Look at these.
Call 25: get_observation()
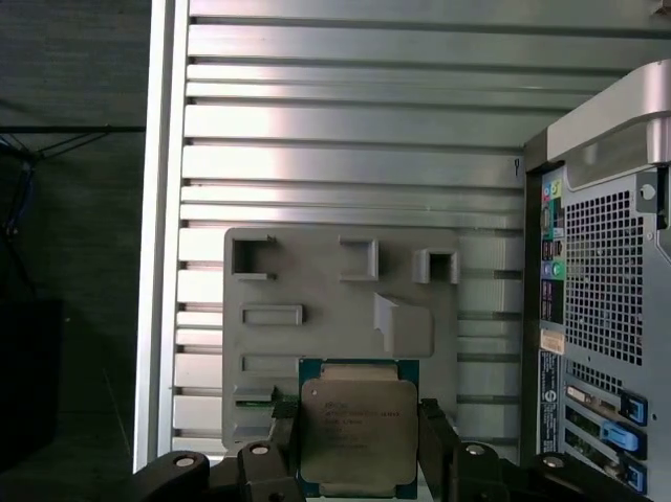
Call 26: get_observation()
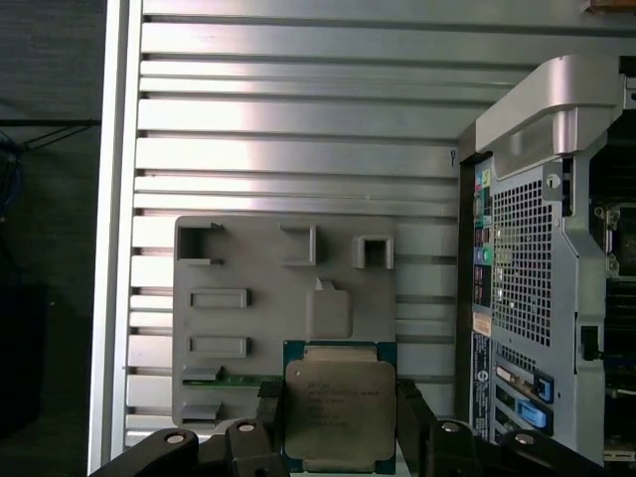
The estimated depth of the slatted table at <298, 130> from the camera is 0.399 m.
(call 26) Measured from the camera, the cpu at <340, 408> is 0.151 m away.
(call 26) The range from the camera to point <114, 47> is 0.400 m.
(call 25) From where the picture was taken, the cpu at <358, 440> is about 0.151 m away.
